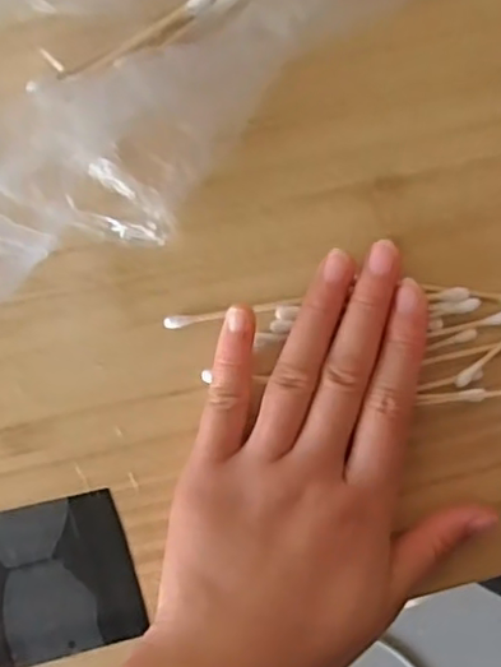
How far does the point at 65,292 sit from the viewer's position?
1.011 feet

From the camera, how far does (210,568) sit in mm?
263

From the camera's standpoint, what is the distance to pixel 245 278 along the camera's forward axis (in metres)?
0.30

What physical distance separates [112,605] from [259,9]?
22.4 cm

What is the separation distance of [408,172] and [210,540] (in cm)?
15.4

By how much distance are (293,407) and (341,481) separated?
31mm

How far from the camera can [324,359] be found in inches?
10.95

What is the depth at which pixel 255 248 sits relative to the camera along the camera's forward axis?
301 mm

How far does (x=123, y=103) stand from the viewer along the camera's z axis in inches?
11.13

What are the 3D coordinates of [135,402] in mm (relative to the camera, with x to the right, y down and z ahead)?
(-43, 28, 302)

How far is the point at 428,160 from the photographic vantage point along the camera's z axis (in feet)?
0.96

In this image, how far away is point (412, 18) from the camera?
291 mm

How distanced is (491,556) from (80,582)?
0.16m

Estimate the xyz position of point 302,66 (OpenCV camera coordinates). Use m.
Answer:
(0.021, -0.092, 0.294)

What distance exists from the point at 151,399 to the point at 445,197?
13.6cm

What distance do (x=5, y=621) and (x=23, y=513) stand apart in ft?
0.14

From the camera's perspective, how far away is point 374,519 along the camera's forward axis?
265 millimetres

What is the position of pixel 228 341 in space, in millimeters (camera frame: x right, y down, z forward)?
(-7, 4, 282)
